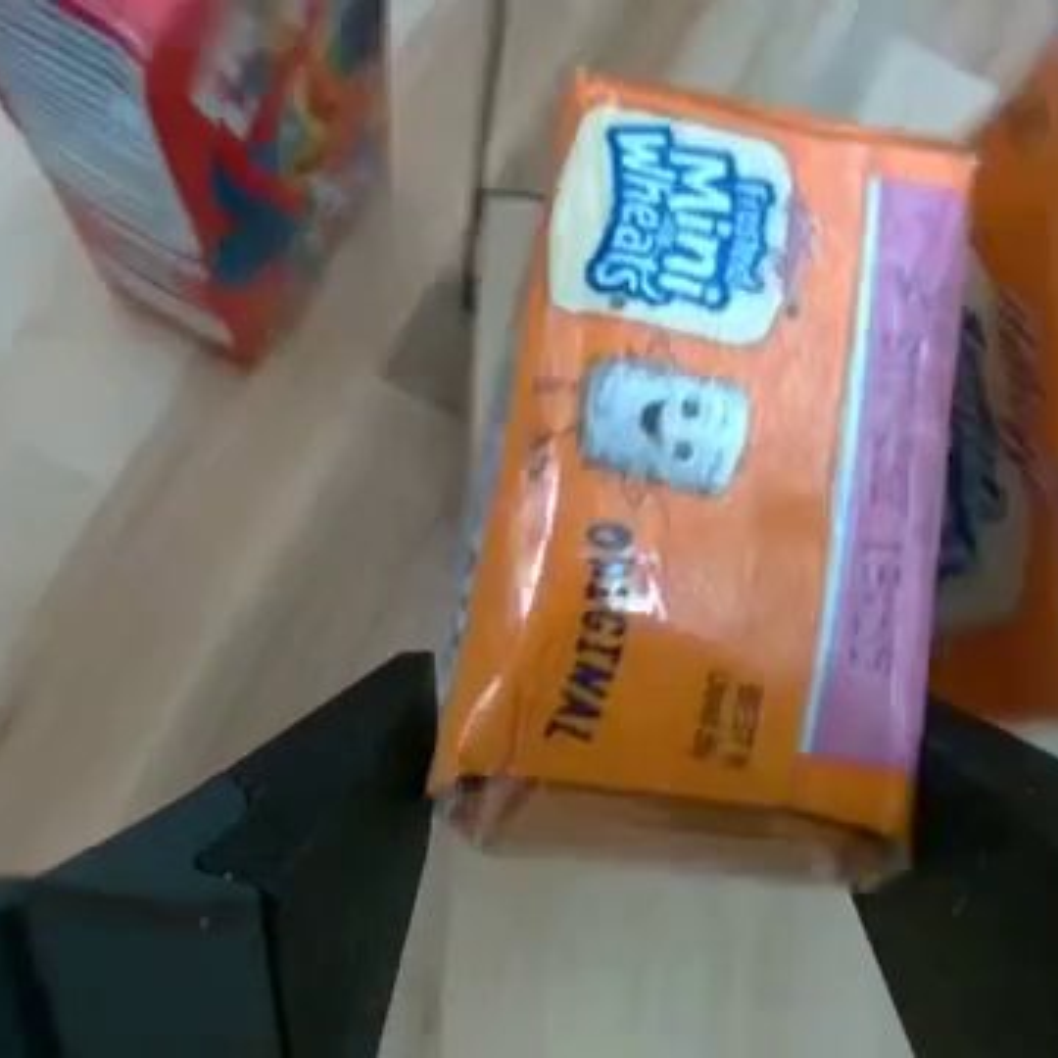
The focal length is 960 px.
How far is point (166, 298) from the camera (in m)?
0.225
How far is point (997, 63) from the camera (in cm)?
30.7
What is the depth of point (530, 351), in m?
0.084
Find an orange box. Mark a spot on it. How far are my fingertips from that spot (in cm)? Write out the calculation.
Where the fingertips would meet: pixel (626, 695), depth ≈ 10.9 cm
Orange box: pixel (700, 483), depth ≈ 8.2 cm
Ahead = object depth − fingertip depth = 8.2 − 10.9 = -2.7 cm
Right of the fingertips ≈ 0.4 cm
Down from the fingertips ≈ -2.3 cm
Straight-line distance = √(ahead² + right² + down²) = √((-2.7)² + 0.4² + (-2.3)²) = 3.6 cm
